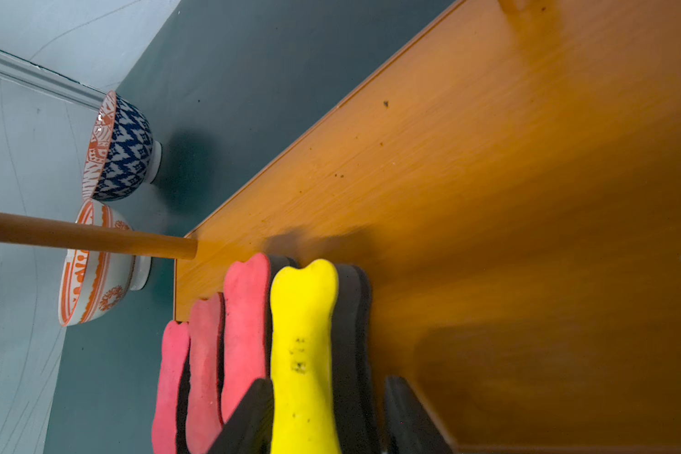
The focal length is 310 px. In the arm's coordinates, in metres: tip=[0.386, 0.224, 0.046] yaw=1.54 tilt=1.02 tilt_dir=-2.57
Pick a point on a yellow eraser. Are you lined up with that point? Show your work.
Yellow eraser: at (307, 360)
Going straight down, the gripper lands at: (335, 403)
Offset right in the image ≈ -0.008 m
Offset up in the image ≈ 0.011 m
Image right, in the arm's axes = (cos(yaw), sin(yaw)) = (cos(1.54), sin(1.54)) = (0.031, 1.000)
Image up, in the arm's axes = (-sin(yaw), cos(yaw)) = (-1.000, 0.031)
Move = offset right * image right + offset up * image up = -0.008 * (0.031, 1.000) + 0.011 * (-1.000, 0.031) = (-0.011, -0.008) m
New position = tip + move = (0.386, 0.224) + (-0.011, -0.008) = (0.375, 0.216) m
Length of the move = sqrt((-0.011)^2 + (-0.008)^2) = 0.014 m
Lined up (within 0.02 m)? 0.014 < 0.02, so yes
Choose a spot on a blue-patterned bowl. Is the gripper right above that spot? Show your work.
Blue-patterned bowl: at (121, 146)
Going straight down, the gripper lands at: (335, 403)
Offset right in the image ≈ -0.253 m
Offset up in the image ≈ 0.181 m
Image right, in the arm's axes = (cos(yaw), sin(yaw)) = (cos(1.54), sin(1.54)) = (0.031, 1.000)
Image up, in the arm's axes = (-sin(yaw), cos(yaw)) = (-1.000, 0.031)
Move = offset right * image right + offset up * image up = -0.253 * (0.031, 1.000) + 0.181 * (-1.000, 0.031) = (-0.189, -0.247) m
New position = tip + move = (0.386, 0.224) + (-0.189, -0.247) = (0.197, -0.023) m
Length of the move = sqrt((-0.189)^2 + (-0.247)^2) = 0.311 m
Lined up (within 0.02 m)? 0.311 >= 0.02, so no
